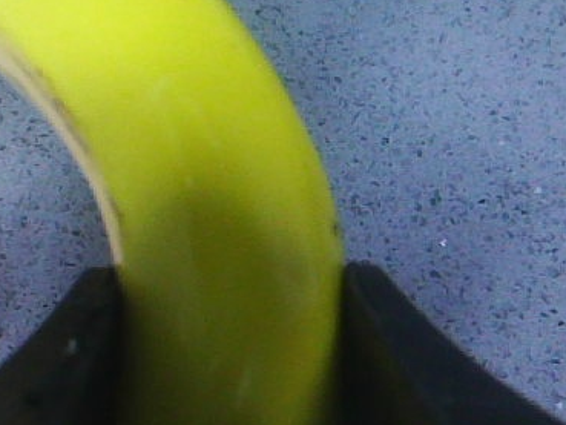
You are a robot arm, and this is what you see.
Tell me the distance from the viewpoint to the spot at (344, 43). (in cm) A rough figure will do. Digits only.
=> 28
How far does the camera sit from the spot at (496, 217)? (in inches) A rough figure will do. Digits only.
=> 11
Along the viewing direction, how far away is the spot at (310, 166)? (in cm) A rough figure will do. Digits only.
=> 10
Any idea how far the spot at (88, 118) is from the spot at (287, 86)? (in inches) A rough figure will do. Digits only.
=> 7
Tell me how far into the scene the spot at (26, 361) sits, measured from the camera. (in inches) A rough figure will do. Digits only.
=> 3
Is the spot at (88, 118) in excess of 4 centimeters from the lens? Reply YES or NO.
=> YES
